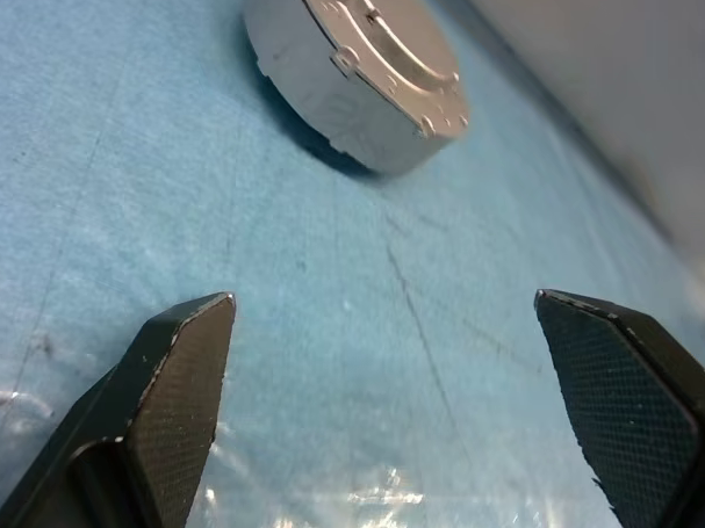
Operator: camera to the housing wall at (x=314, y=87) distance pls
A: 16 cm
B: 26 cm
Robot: A
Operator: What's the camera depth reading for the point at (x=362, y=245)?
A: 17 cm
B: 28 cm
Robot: A
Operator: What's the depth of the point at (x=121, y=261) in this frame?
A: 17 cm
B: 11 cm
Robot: B
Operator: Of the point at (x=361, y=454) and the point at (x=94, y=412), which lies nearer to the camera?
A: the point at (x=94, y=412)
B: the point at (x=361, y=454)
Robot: A
